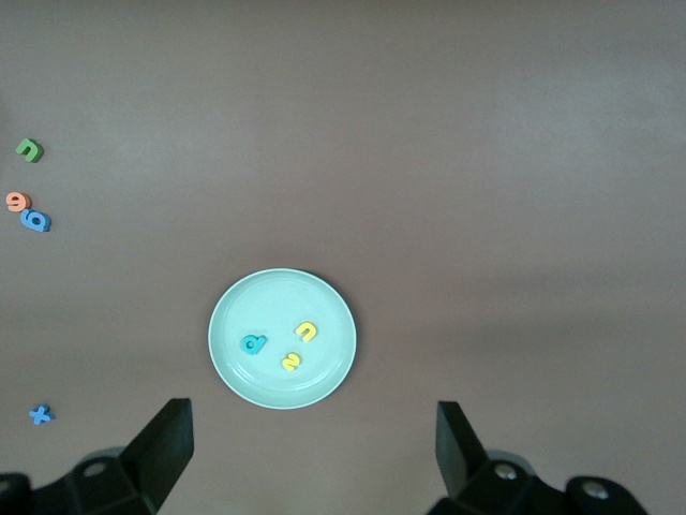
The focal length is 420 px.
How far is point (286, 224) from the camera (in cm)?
55.9
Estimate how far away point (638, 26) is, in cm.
52.1
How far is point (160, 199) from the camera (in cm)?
55.4
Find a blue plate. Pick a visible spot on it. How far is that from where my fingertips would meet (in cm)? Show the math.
Where the fingertips would meet: pixel (318, 410), depth ≈ 16.4 cm
Blue plate: pixel (282, 337), depth ≈ 57.7 cm
Ahead = object depth - fingertip depth = 57.7 - 16.4 = 41.3 cm
Right of the fingertips ≈ -7.7 cm
Down from the fingertips ≈ 4.9 cm
Total distance = √(ahead² + right² + down²) = √(41.3² + (-7.7)² + 4.9²) = 42.3 cm
